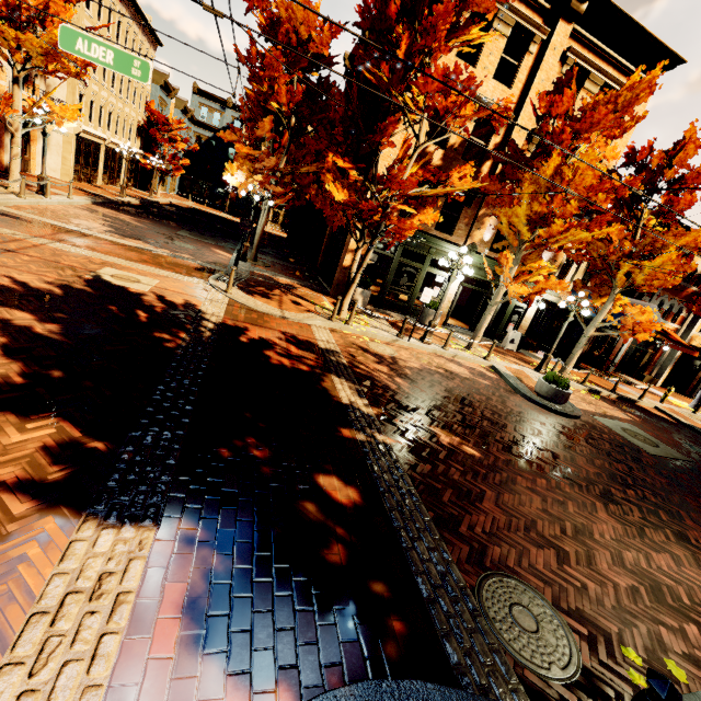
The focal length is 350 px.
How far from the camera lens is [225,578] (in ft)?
9.77

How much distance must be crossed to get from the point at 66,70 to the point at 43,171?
14.9ft

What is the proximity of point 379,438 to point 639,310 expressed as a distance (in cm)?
1406

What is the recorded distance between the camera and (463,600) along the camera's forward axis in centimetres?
354

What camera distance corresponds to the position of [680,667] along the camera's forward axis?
366 cm

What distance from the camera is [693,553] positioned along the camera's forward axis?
19.1ft

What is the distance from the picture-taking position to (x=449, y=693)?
264 cm

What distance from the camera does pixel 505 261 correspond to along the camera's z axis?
1237 centimetres

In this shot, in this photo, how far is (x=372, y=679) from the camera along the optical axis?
260 centimetres

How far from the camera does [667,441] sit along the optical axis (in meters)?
12.0

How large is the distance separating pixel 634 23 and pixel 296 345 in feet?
61.3

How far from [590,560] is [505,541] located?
4.38 feet

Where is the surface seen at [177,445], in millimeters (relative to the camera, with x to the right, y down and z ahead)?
(-2096, 1151, 4258)

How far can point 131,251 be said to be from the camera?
12.3m

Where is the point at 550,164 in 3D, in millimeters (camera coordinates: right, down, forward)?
(6385, -5930, 11195)

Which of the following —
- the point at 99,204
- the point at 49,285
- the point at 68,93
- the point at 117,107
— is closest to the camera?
the point at 49,285

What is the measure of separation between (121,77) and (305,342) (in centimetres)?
3264

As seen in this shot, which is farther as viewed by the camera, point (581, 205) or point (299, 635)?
point (581, 205)

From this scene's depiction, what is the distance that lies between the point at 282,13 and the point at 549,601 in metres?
18.5

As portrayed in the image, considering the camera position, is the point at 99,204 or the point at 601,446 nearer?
the point at 601,446

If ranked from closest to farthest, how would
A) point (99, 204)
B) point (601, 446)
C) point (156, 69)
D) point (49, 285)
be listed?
point (49, 285)
point (601, 446)
point (99, 204)
point (156, 69)

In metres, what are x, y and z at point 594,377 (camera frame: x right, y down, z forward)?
(13.33, 1.47, 19.17)

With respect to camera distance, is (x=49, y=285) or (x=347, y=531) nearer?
(x=347, y=531)
